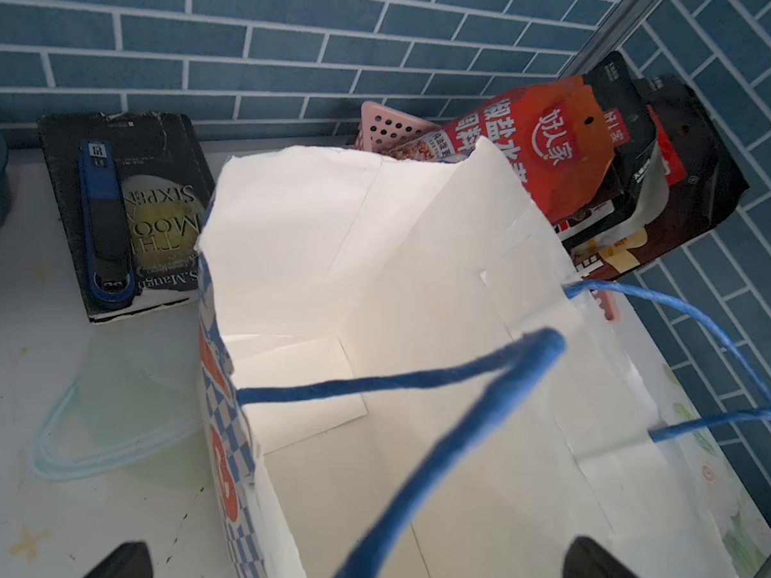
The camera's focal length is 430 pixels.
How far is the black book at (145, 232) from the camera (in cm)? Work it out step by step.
Physical span ≈ 20.7 cm
Edge pixels: (114, 115), (165, 305)
Span in the image = √((165 − 114)² + (305 − 115)²) = 197 px
Distance from the camera = focal length × physical span / span in the image = 430 × 20.7 / 197 = 45.2 cm
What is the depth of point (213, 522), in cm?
36.1
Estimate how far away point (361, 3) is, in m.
0.472
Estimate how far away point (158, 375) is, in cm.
39.2
